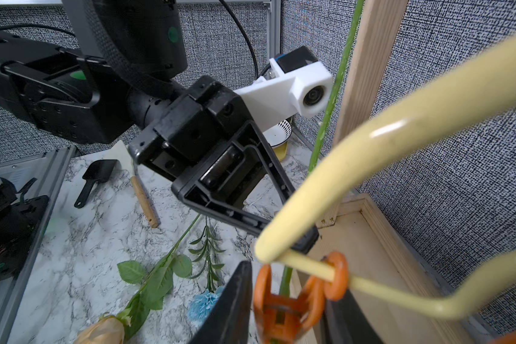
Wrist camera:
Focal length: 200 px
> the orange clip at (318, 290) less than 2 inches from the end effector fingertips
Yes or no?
yes
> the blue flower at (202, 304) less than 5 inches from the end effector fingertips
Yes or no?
no
